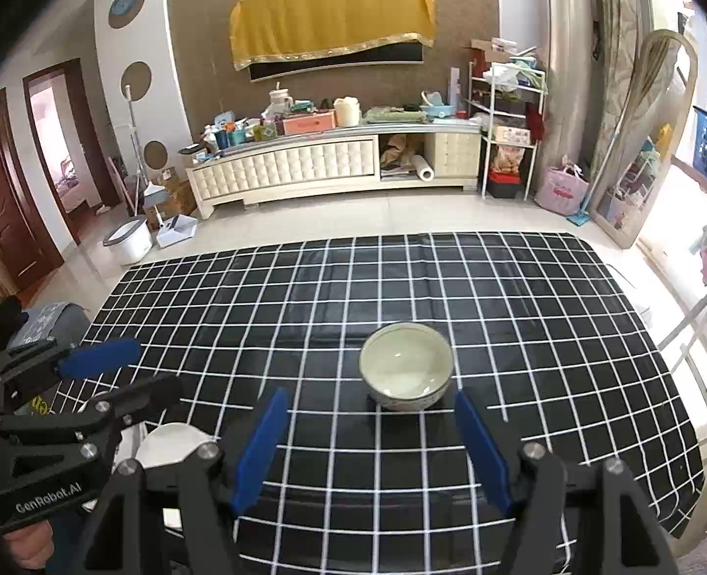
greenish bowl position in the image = (x=405, y=365)
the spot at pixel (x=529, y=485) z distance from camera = 5.6cm
